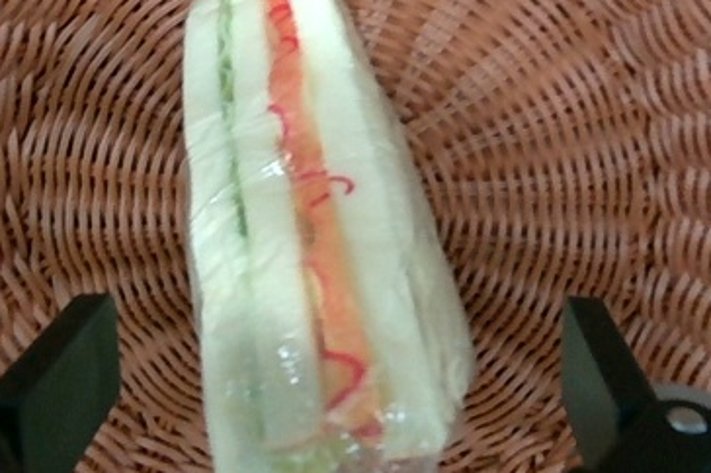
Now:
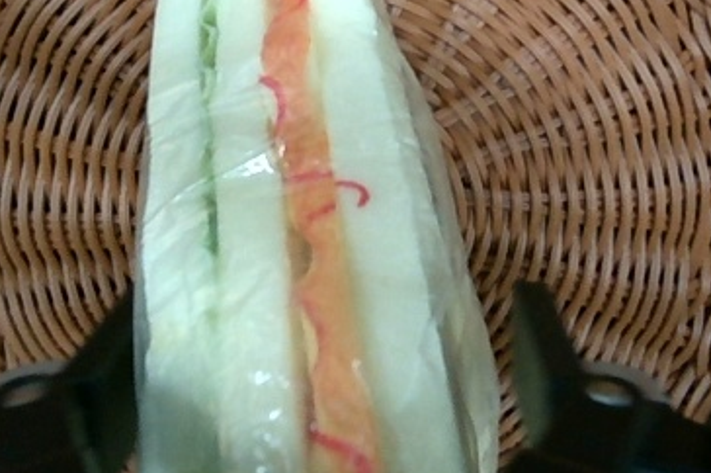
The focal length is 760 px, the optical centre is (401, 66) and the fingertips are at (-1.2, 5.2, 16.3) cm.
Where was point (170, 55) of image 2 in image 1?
[199, 94]
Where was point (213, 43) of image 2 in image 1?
[231, 83]
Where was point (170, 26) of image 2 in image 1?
[196, 71]
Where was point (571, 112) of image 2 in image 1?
[518, 114]
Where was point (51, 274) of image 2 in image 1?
[110, 278]
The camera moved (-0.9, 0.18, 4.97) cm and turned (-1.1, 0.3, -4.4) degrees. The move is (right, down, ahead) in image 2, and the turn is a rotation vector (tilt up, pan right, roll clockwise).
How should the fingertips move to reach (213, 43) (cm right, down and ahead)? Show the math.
Match in image 1: (231, 83)
Lens distortion: small, but the point shifts too little to triangulate reliably
Depth ≈ 15.7 cm
Right of the camera = (x - centre x) × depth / focal length = (213 - 401) × 15.7 / 760 = -3.9 cm
Down from the camera = (y - centre y) × depth / focal length = (43 - 66) × 15.7 / 760 = -0.5 cm
From the fingertips = (right, down, depth) - fingertips = (-3.9, -0.5, 15.7) - (-1.2, 5.2, 16.3) = (-2.7, -5.7, -0.6) cm
Between the fingers? no
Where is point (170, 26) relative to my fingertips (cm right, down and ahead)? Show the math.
Match in image 1: (196, 71)
Lens distortion: small
Without the rotation = (196, 71) rotated by (1.1, -0.3, 4.4) degrees = (192, 40)
Shift in x = 192 - 170 = 22 px
Pixels from centre = 192 - 401 = -209 px
Depth = (focal length × move right - pixels from centre × move ahead) / shift = (760 × (-0.9) - (-209) × 4.97) / 22 = (-684 - (-1038.73)) / 22 = 354.73 / 22 = 16.1 cm
Right of the camera = (x - centre x) × depth / focal length = (170 - 401) × 16.1 / 760 = -4.9 cm
Down from the camera = (y - centre y) × depth / focal length = (26 - 66) × 16.1 / 760 = -0.8 cm
From the fingertips = (right, down, depth) - fingertips = (-4.9, -0.8, 16.1) - (-1.2, 5.2, 16.3) = (-3.7, -6.0, -0.2) cm
Between the fingers? no
